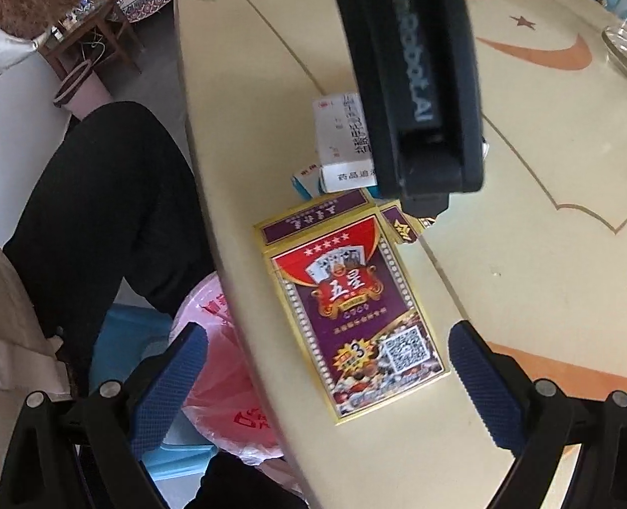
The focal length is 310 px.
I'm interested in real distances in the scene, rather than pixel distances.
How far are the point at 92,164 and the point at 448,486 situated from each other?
432 millimetres

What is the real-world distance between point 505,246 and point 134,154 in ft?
1.276

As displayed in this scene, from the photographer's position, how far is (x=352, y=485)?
132 millimetres

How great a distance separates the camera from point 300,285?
0.144 meters

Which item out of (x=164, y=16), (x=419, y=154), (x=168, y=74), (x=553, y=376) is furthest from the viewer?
(x=164, y=16)

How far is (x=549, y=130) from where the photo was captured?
0.586ft

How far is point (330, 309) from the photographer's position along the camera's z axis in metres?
0.141

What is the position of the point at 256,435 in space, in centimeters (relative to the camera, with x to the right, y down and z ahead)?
(-7.6, 23.7, 35.1)

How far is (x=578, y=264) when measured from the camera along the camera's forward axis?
0.143m

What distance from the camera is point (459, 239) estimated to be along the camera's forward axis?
16.7cm

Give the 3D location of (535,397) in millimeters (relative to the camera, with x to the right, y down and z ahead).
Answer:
(59, 40, 60)

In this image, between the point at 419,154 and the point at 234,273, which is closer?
the point at 419,154

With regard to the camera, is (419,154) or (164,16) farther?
(164,16)

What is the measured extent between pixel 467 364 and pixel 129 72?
1942 mm

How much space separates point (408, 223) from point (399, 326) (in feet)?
0.165

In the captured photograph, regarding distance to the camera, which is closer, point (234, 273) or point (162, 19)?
point (234, 273)

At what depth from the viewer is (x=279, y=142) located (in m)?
0.218

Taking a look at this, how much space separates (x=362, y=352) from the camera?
0.134 metres

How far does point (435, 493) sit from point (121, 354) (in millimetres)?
502

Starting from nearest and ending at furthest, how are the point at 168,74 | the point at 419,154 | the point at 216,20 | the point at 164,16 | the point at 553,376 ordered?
the point at 419,154 → the point at 553,376 → the point at 216,20 → the point at 168,74 → the point at 164,16

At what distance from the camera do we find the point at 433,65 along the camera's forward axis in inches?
1.99

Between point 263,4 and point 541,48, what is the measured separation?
1.214 feet

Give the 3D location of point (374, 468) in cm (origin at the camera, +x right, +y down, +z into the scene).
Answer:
(3.1, 11.5, 13.4)
